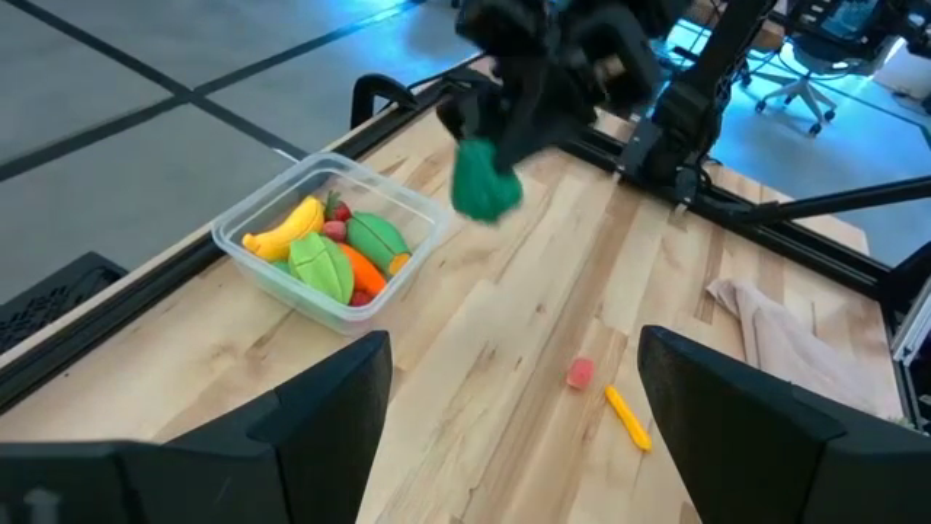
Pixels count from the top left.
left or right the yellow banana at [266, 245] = left
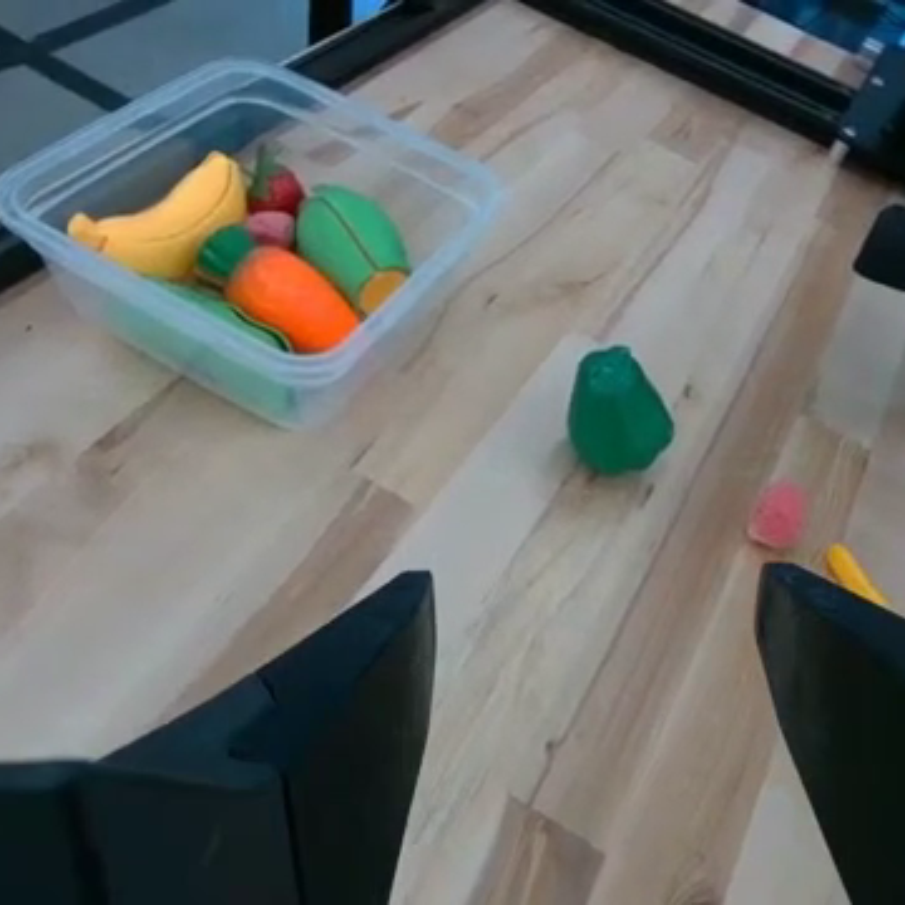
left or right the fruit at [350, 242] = left
